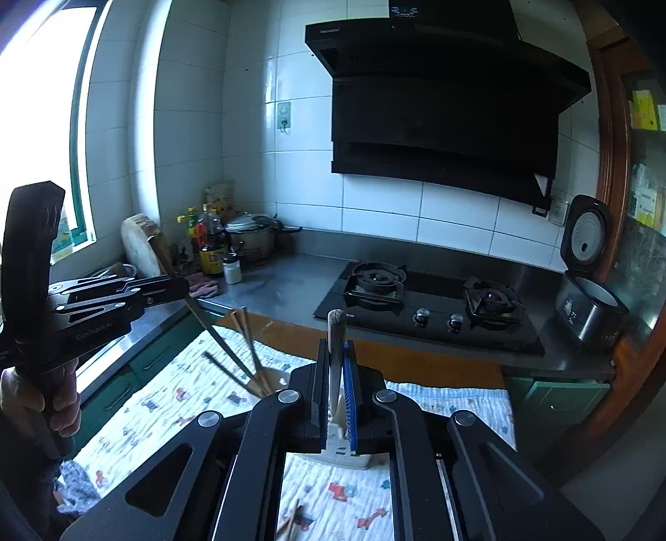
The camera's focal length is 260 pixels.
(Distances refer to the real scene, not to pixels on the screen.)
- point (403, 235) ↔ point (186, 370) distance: 36.5 inches.
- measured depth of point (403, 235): 40.9 inches.
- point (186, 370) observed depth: 20.1 inches.
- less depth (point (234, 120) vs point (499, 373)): Point (499, 373).
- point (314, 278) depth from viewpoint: 38.4 inches.
